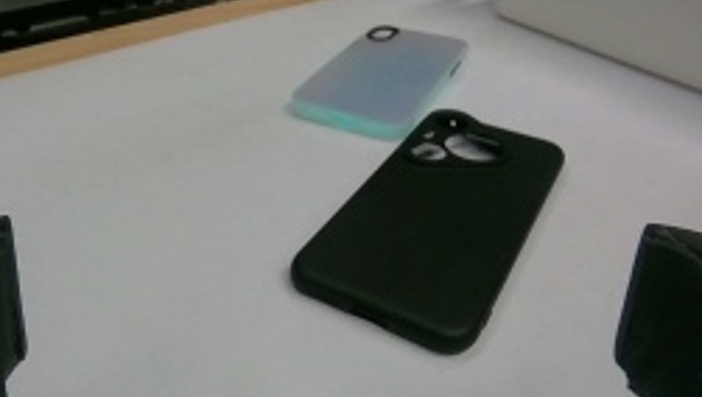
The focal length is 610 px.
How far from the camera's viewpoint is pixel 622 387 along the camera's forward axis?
22.2 centimetres

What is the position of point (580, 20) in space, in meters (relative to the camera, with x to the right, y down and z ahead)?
(0.161, -0.127, 0.466)

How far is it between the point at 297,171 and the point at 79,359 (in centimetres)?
14.9

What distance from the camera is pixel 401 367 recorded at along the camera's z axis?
0.22 m

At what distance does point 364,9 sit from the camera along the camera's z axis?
52.4 cm

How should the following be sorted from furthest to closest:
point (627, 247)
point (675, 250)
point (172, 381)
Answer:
point (627, 247), point (172, 381), point (675, 250)

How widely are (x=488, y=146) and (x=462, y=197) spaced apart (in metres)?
0.06

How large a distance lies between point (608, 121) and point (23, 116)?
1.144 ft

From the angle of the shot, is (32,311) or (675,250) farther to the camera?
(32,311)

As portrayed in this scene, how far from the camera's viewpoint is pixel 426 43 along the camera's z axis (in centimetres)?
44.0

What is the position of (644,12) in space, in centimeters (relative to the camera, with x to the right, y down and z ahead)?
(18.8, -12.0, 42.9)

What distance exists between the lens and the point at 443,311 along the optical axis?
0.23m

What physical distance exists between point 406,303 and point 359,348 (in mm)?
25

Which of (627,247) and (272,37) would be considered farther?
(272,37)

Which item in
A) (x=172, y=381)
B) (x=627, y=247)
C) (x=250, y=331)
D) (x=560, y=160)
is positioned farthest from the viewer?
(x=560, y=160)

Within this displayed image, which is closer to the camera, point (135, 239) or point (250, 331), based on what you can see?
point (250, 331)

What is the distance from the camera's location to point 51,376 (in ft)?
0.64

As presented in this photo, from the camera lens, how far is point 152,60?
0.41 metres

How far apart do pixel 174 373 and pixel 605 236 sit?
0.20 m

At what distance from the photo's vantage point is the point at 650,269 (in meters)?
0.09

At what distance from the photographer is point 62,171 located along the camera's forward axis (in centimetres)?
29.5

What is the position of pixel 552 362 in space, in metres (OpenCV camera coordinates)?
(0.071, 0.059, 0.228)

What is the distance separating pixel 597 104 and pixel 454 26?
5.62 inches
